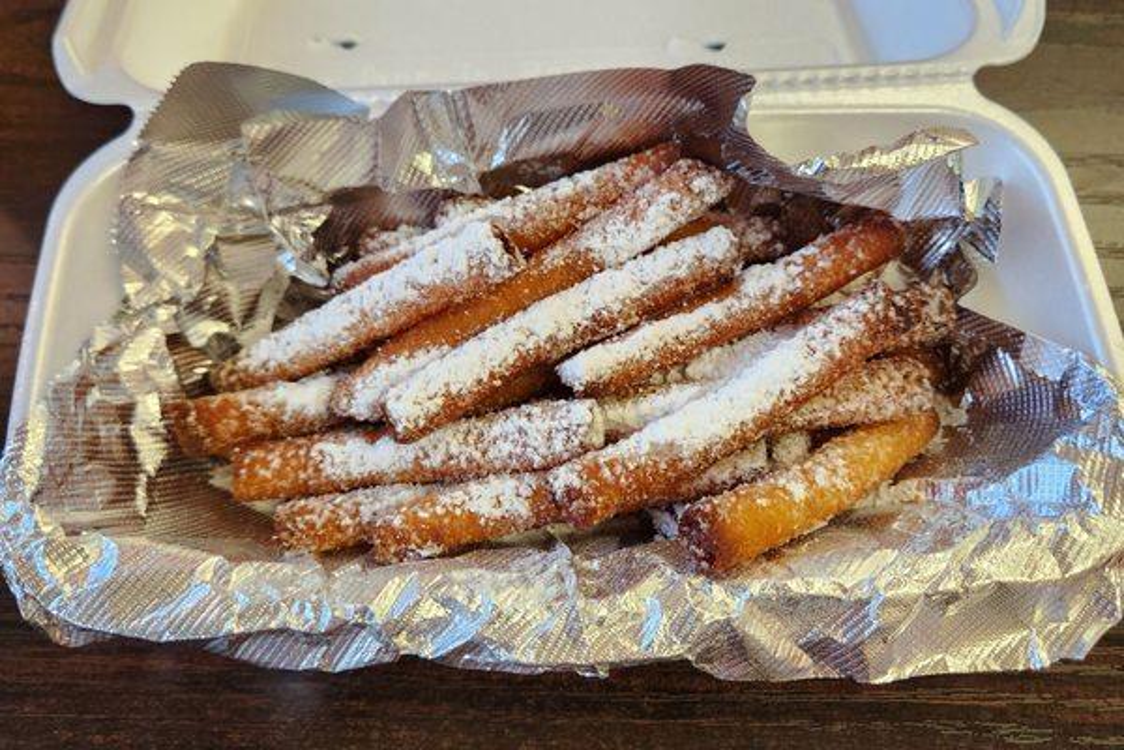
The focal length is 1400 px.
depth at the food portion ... 28.7 centimetres
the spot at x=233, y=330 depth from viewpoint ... 31.7 centimetres
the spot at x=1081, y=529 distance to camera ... 27.0 centimetres
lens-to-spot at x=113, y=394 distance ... 29.5 centimetres
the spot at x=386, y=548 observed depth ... 28.0 centimetres
